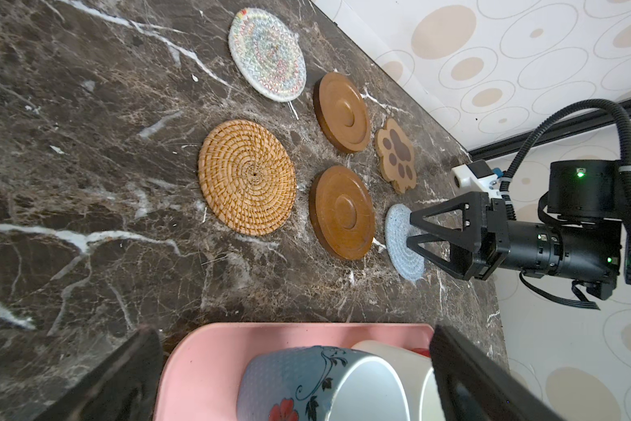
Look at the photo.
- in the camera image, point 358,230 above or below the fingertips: Above.
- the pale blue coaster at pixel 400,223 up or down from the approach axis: Down.
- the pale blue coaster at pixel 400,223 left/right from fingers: Right by 6.2 inches.
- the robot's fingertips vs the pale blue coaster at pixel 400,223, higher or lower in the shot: Lower.
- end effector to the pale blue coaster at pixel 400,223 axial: 10.8 inches.
